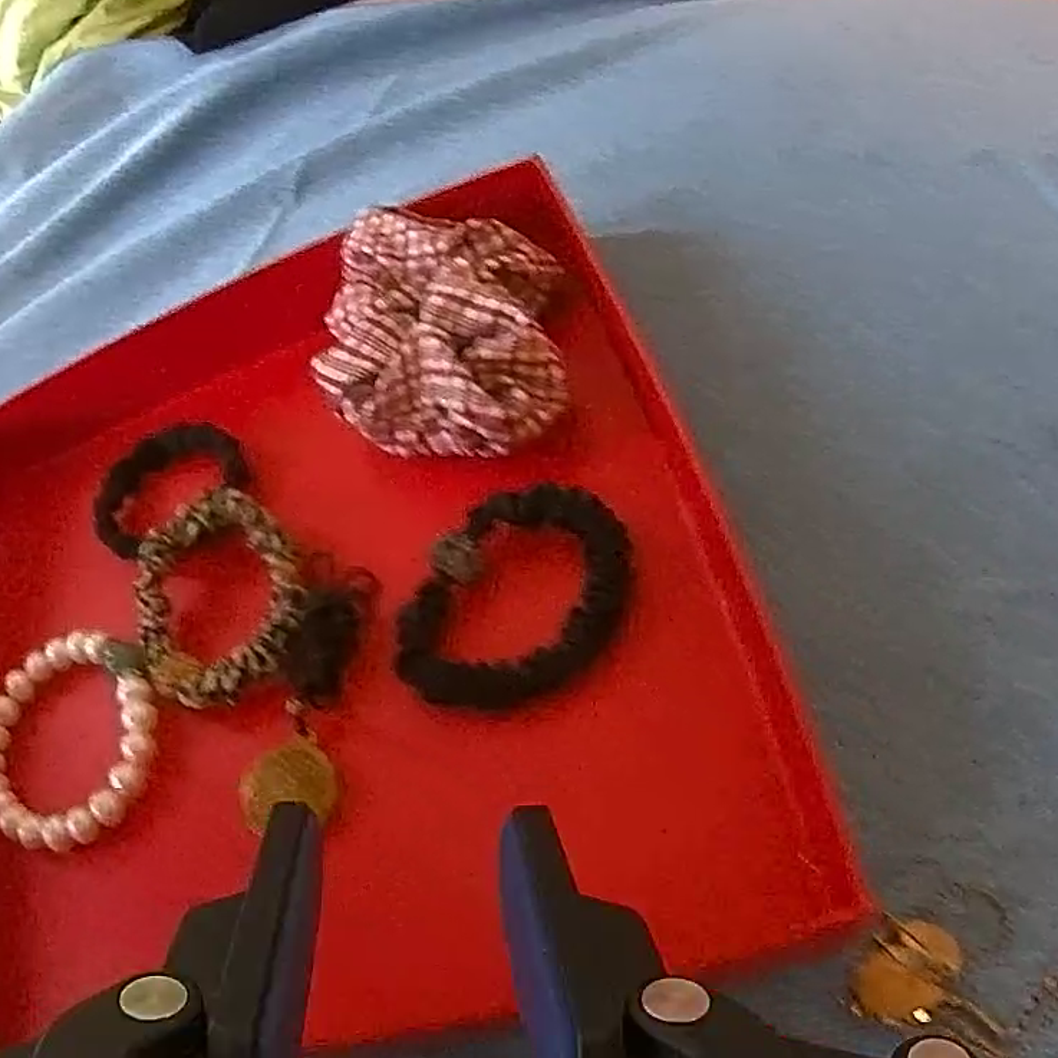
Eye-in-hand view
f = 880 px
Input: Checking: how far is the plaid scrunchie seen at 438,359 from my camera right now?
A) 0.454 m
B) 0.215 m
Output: B
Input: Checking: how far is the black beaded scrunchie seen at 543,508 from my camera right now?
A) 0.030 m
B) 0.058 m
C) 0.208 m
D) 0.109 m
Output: C
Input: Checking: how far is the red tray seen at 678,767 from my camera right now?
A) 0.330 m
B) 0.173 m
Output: B
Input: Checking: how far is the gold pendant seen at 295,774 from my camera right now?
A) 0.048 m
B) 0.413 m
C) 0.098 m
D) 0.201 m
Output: D
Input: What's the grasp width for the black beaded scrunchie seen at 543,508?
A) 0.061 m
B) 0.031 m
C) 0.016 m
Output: A
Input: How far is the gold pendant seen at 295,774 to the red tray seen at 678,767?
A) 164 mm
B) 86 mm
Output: B
